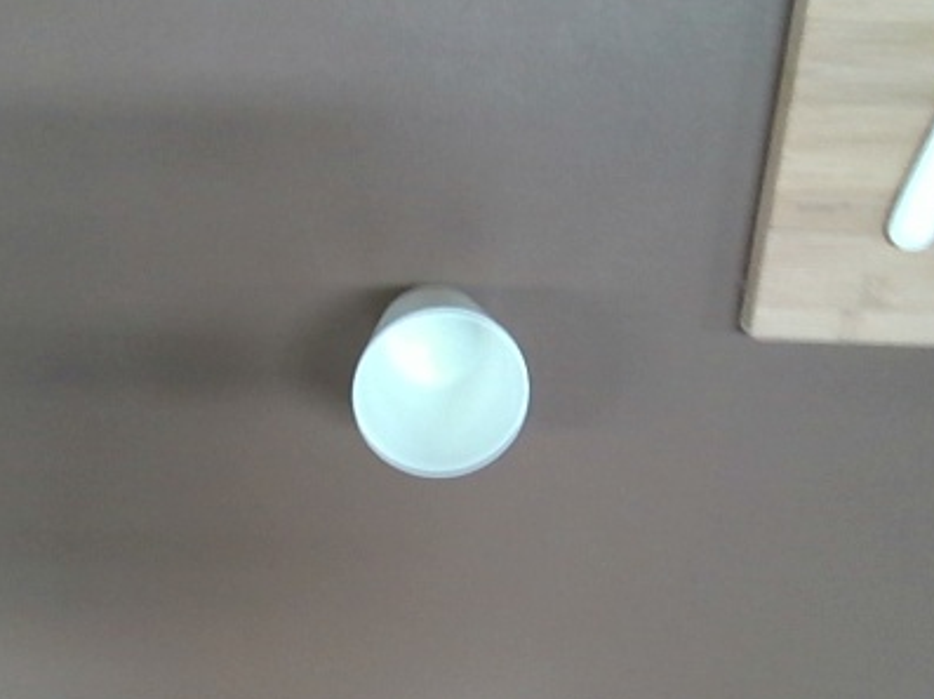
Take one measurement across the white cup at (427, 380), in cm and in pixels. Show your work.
True size ≈ 8.3 cm
Opposite edges: (365, 349), (521, 427)
Size in pixels = √((521 - 365)² + (427 - 349)²) = 174 px
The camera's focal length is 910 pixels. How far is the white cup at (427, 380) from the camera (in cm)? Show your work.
Distance from the camera = focal length × true size / size in pixels = 910 × 8.3 / 174 = 43.4 cm
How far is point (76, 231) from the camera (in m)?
0.454
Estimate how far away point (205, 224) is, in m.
0.452
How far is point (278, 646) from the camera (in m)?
0.541
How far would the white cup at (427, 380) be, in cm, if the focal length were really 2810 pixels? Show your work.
Distance from the camera = focal length × true size / size in pixels = 2810 × 8.3 / 174 = 134.0 cm
